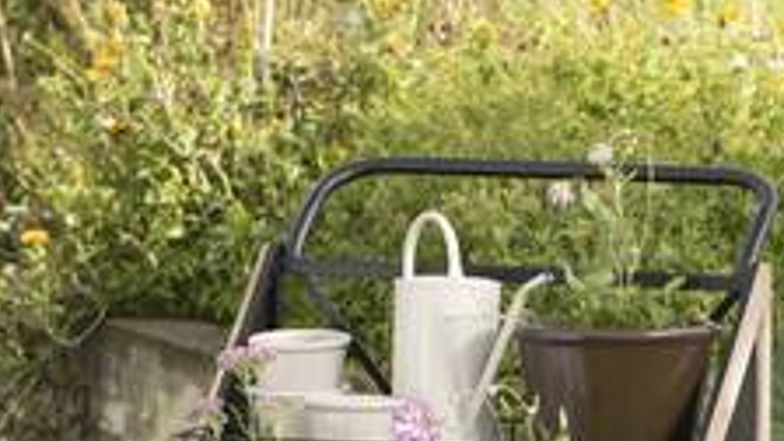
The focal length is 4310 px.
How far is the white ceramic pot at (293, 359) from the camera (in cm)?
609.8
